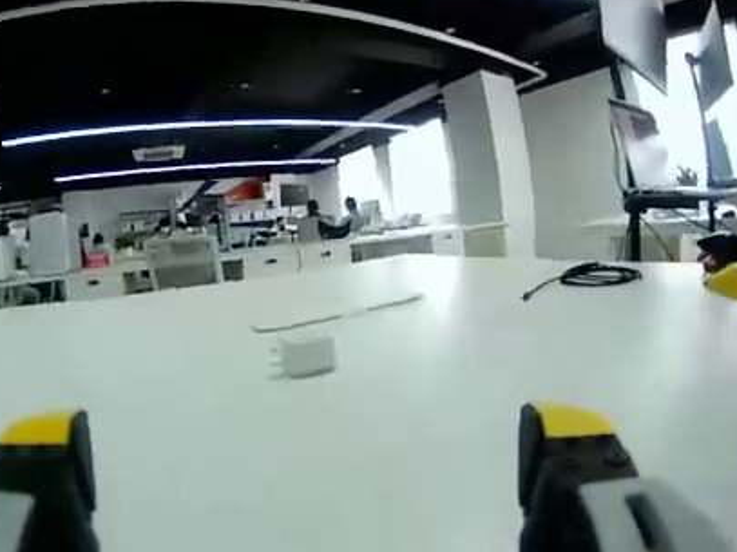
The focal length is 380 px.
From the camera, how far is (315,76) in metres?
4.049

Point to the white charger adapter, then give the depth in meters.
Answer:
(305,353), 0.361 meters

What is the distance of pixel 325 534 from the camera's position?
0.155 meters

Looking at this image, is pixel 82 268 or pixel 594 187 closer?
pixel 82 268

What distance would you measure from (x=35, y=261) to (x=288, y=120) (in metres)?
4.141

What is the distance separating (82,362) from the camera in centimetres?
38.1

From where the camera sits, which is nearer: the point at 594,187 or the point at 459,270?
the point at 459,270

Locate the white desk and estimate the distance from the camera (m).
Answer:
(256, 456), 0.224 m

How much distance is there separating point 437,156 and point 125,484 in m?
5.949

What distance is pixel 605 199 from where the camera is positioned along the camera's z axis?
4150 millimetres

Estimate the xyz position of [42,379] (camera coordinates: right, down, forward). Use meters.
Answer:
(-0.371, 0.137, 0.313)

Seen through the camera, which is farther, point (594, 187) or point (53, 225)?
point (594, 187)

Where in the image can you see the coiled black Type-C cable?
(593, 277)

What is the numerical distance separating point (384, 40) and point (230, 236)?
3.514 meters

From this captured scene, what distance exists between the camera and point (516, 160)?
15.042 feet

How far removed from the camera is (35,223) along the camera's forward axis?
5.634ft

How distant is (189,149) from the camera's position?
494.2 centimetres

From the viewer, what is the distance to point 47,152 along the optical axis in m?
3.810

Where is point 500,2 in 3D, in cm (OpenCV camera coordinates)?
(141.7, -252.5, 281.4)

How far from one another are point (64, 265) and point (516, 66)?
5419 millimetres
